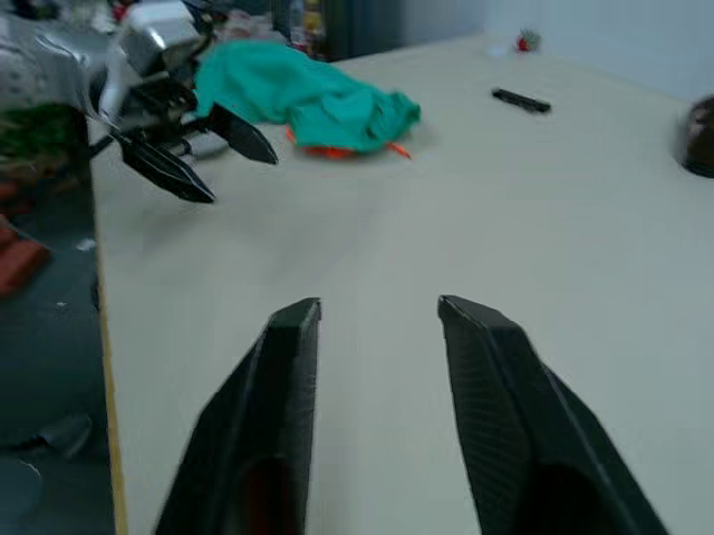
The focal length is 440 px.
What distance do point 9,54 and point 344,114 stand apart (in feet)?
1.04

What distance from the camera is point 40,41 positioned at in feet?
1.04

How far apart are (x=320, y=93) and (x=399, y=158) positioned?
141mm

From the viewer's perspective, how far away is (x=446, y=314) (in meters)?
0.10

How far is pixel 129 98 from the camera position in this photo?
32.6 centimetres

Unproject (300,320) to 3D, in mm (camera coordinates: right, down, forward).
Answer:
(-10, 10, 79)

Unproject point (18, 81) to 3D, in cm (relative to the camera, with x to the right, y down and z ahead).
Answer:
(-25.7, -13.8, 32.5)

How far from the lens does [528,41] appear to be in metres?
0.81

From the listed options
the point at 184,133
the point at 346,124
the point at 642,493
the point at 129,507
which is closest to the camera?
the point at 642,493

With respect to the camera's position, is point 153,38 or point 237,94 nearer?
point 153,38

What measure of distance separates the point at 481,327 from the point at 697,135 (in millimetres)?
543

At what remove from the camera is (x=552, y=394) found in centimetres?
6.3

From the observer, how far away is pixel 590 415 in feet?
0.20

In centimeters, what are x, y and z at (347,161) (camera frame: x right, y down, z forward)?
(-1.3, -12.6, 53.4)

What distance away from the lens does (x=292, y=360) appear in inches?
2.73

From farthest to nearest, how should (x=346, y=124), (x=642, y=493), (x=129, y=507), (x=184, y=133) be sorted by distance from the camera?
1. (x=346, y=124)
2. (x=184, y=133)
3. (x=129, y=507)
4. (x=642, y=493)

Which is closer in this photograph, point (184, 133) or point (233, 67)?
point (184, 133)

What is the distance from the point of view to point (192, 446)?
0.06 metres

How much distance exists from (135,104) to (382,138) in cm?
27.5

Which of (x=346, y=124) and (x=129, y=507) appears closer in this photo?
(x=129, y=507)

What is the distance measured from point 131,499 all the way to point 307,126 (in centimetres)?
41.2

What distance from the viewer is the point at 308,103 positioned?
0.57 m

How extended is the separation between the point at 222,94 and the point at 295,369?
2.090 feet
